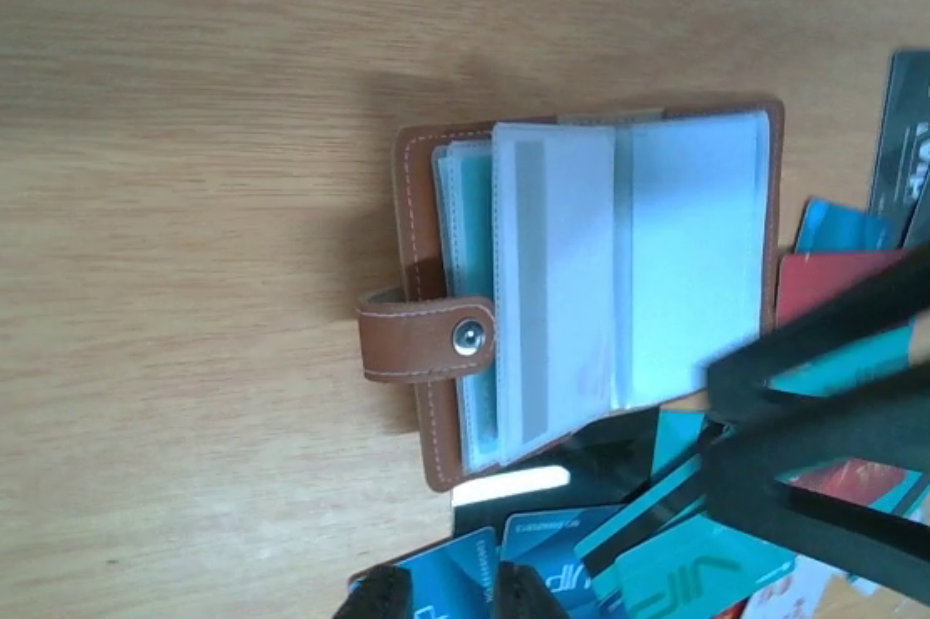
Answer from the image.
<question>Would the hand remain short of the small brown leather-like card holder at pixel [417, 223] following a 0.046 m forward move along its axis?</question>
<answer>Yep.</answer>
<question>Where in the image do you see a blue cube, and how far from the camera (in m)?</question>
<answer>I don't see the blue cube anywhere in the frame.</answer>
